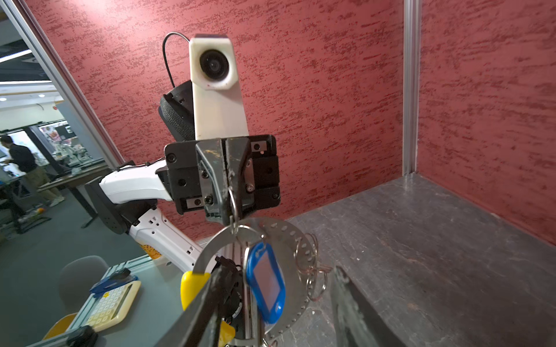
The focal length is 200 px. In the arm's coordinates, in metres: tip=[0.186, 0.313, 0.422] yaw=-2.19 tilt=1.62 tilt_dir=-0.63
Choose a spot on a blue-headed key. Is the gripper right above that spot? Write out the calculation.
Blue-headed key: at (266, 288)
Spot straight below the gripper: (274, 286)
Offset right in the image ≈ -0.004 m
Offset up in the image ≈ 0.001 m
Image right, in the arm's axes = (cos(yaw), sin(yaw)) = (cos(-2.19), sin(-2.19)) = (-0.580, -0.814)
Image up, in the arm's axes = (-sin(yaw), cos(yaw)) = (0.814, -0.580)
Move = offset right × image right + offset up × image up = -0.004 × (-0.580, -0.814) + 0.001 × (0.814, -0.580) = (0.003, 0.003) m
New position = tip + move = (0.186, 0.313) + (0.003, 0.003) = (0.189, 0.316) m
Distance to move = √(0.003² + 0.003²) = 0.004 m
Lined up (within 0.02 m)? 0.004 < 0.02, so yes
